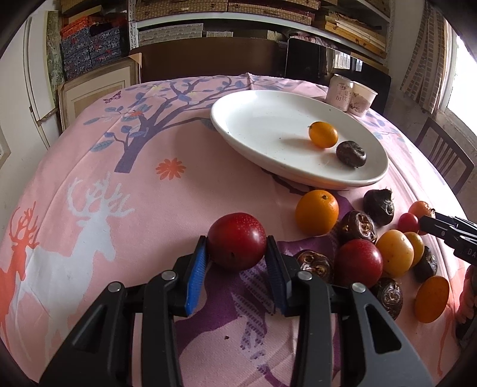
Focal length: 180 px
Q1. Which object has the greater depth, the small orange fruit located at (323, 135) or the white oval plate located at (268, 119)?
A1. white oval plate

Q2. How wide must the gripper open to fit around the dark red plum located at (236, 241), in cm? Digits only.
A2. 3.5

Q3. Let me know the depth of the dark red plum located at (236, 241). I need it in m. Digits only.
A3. 0.102

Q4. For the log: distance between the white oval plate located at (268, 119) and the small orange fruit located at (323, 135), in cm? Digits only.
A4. 9.7

